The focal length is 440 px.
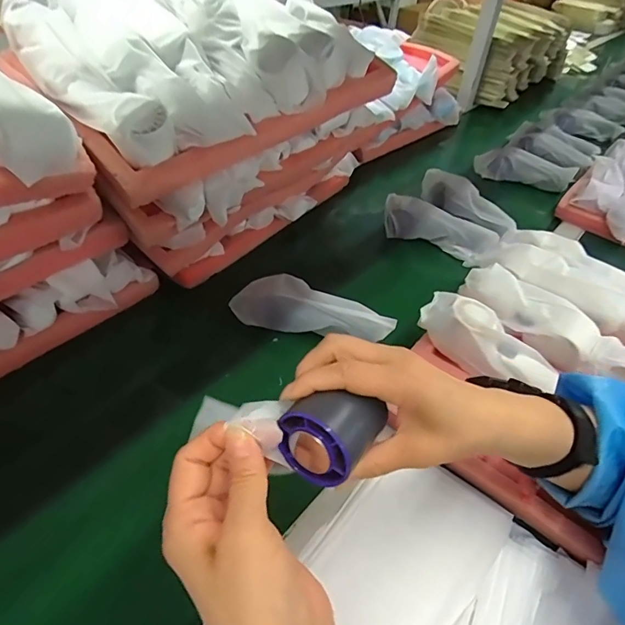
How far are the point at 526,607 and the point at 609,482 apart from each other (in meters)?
0.118

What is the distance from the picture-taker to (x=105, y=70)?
0.459 metres

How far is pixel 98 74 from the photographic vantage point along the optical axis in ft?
1.509

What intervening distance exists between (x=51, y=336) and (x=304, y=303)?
30.4cm

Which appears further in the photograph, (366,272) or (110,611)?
(366,272)

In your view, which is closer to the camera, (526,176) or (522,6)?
(526,176)

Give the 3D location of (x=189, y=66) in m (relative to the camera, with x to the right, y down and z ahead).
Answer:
(-0.142, -0.284, 0.503)

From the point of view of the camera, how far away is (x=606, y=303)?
0.536 metres

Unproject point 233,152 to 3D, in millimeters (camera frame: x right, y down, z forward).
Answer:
(-92, -187, 509)

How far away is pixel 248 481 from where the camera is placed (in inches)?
8.70

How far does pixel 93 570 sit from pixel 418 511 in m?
0.331

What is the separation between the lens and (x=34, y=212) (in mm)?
431

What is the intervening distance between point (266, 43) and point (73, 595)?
630mm

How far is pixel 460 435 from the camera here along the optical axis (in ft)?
0.895

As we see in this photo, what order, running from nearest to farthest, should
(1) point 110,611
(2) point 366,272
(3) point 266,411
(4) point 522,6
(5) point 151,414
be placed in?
1. (3) point 266,411
2. (1) point 110,611
3. (5) point 151,414
4. (2) point 366,272
5. (4) point 522,6

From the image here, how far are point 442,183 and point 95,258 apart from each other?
1.945ft

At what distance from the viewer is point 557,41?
4.529ft

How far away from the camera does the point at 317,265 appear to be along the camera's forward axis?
800mm

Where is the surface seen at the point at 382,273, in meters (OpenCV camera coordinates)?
(0.127, -0.071, 0.793)

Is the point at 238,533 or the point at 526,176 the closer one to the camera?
the point at 238,533

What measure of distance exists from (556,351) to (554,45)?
131.0cm

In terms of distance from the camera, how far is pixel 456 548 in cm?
37.7

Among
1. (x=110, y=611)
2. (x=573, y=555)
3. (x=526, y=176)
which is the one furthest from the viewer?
(x=526, y=176)
